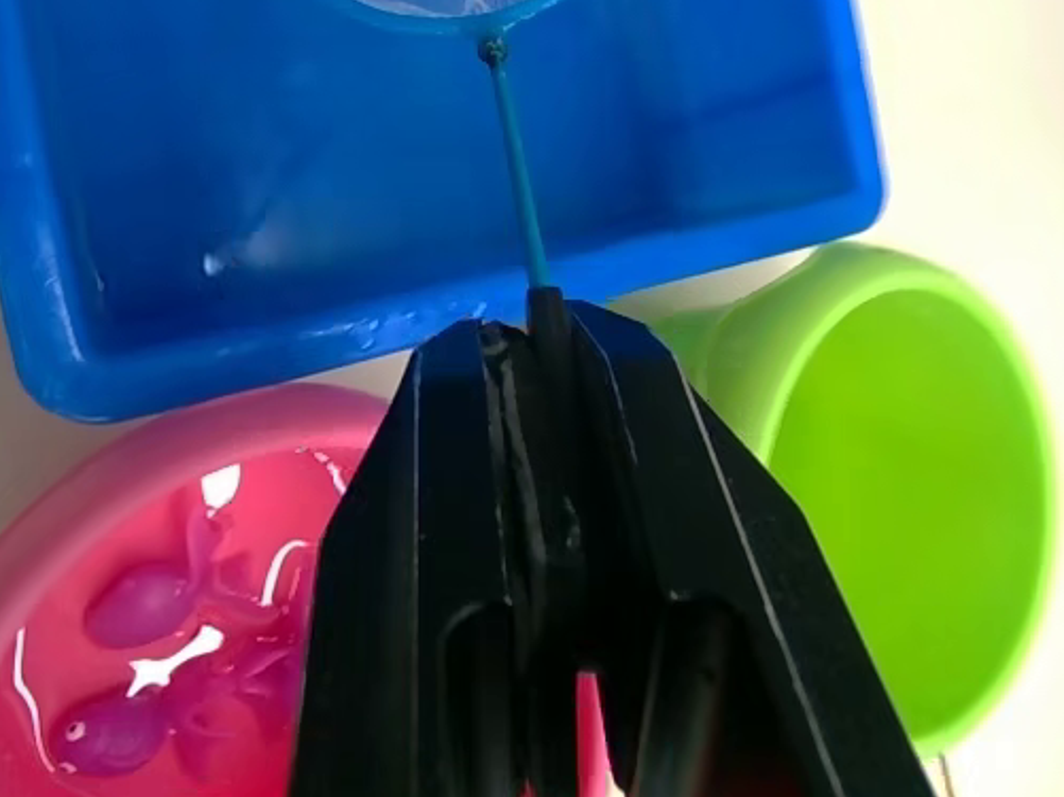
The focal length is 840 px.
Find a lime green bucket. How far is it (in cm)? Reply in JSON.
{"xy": [897, 447], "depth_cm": 22.9}
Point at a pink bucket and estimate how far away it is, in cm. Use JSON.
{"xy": [66, 560], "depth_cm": 14.7}
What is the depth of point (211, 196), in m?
0.190
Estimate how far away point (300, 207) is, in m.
0.198
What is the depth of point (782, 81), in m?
0.213
